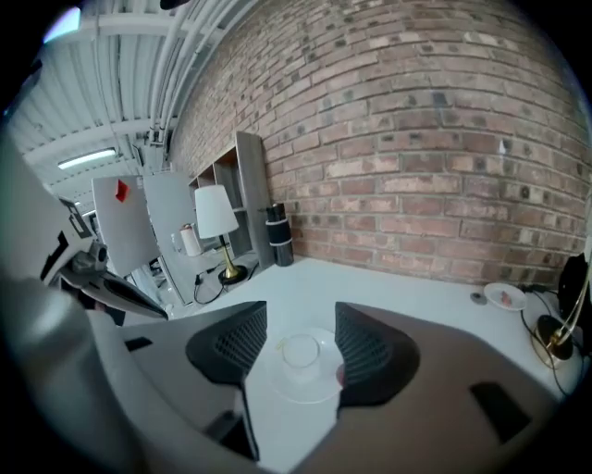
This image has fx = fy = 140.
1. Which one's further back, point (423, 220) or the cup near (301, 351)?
Point (423, 220).
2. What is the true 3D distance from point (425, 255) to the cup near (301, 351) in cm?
41.9 centimeters.
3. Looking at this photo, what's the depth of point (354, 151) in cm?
36.9 centimeters.
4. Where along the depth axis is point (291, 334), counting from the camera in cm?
26.1 centimeters.
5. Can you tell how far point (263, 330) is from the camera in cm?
9.4 centimeters.
